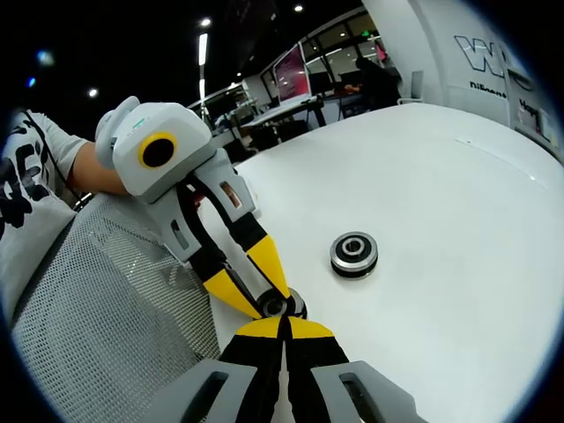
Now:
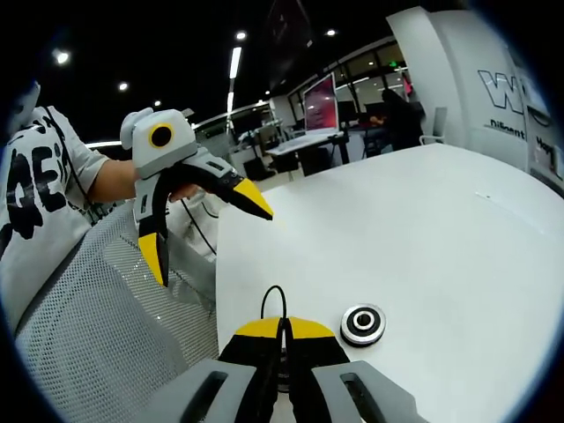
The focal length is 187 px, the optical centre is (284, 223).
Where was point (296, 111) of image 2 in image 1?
[270, 89]
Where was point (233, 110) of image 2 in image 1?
[207, 96]
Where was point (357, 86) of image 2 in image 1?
[330, 58]
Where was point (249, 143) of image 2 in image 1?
[226, 126]
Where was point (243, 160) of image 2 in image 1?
[222, 144]
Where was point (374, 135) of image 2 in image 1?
[351, 102]
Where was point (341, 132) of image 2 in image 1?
[314, 97]
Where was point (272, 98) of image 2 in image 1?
[244, 79]
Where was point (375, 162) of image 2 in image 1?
[354, 121]
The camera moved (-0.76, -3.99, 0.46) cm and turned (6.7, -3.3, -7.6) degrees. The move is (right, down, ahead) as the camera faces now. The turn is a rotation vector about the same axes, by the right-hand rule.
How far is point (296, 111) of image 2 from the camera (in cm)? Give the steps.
Same point in image 1: (270, 89)
Lens distortion: too large to triangulate
Depth ≈ 406.9 cm
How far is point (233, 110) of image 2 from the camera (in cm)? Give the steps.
Same point in image 1: (207, 96)
Lens distortion: too large to triangulate
Depth ≈ 385.4 cm
